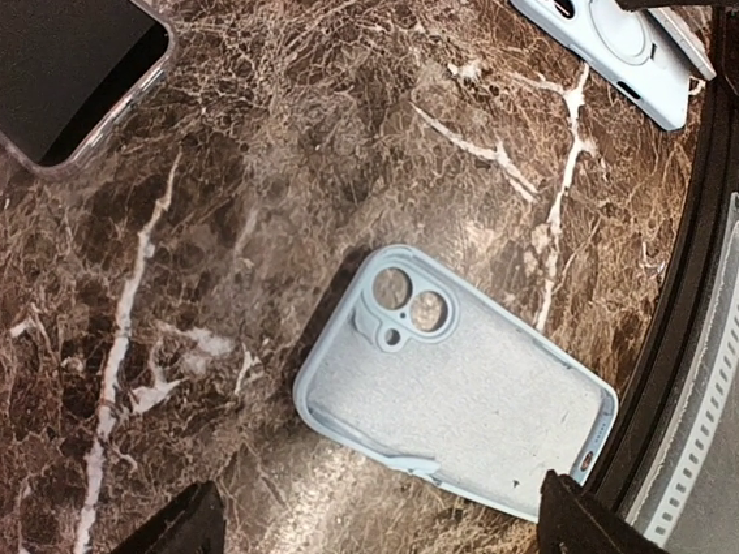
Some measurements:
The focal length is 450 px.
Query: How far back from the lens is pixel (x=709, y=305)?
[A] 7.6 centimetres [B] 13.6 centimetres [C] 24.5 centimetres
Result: C
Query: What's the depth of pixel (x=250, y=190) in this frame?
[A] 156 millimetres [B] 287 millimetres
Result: A
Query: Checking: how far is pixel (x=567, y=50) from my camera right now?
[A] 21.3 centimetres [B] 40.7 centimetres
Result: A
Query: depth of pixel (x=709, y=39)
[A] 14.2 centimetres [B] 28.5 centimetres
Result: B
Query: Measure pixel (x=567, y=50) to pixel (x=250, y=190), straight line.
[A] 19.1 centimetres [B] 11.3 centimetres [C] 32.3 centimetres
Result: A
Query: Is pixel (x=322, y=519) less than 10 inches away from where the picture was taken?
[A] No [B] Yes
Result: B
